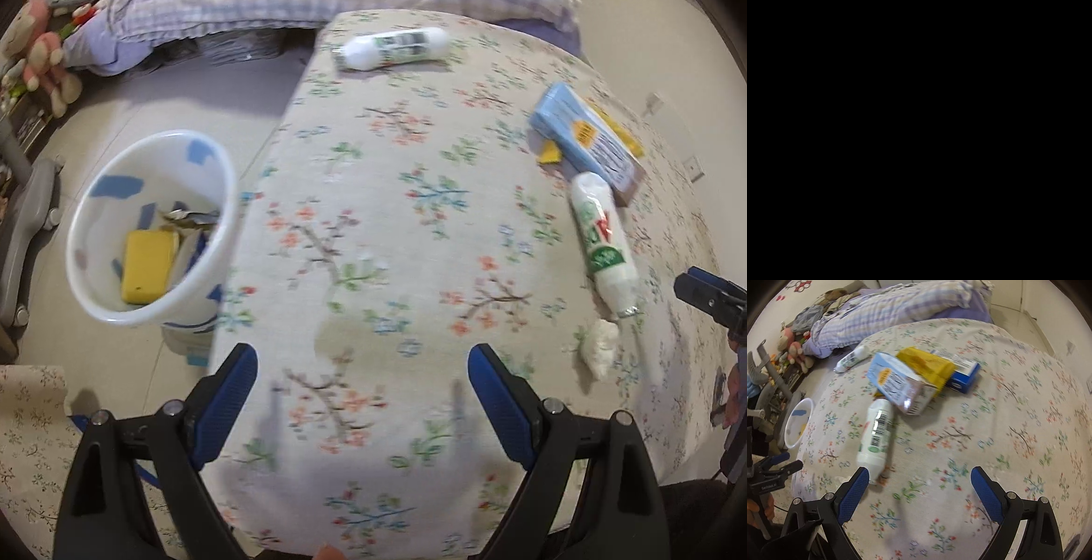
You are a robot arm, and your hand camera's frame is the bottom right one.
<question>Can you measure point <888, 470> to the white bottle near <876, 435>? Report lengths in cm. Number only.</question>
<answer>5.0</answer>
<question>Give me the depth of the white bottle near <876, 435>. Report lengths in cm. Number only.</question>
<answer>15.8</answer>
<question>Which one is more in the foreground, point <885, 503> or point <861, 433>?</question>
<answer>point <885, 503></answer>
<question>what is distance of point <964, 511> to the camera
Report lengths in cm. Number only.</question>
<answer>13.3</answer>
